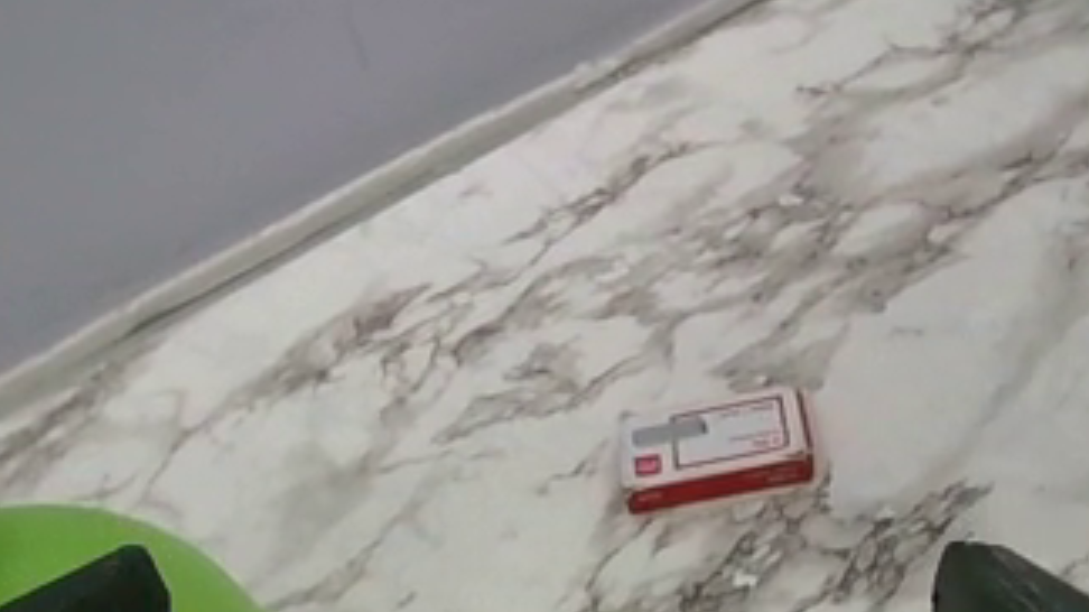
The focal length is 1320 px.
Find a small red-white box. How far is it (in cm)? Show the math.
Pixel: (731, 445)
Edges: (622, 466), (811, 432)
Span in the image = sqrt((811 - 622)^2 + (466 - 432)^2) = 192 px
Physical span ≈ 7.0 cm
Depth = focal length * physical span / span in the image = 1320 * 7.0 / 192 = 48.1 cm
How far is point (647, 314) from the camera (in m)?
0.562
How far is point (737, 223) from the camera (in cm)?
58.8
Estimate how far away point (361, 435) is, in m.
0.555
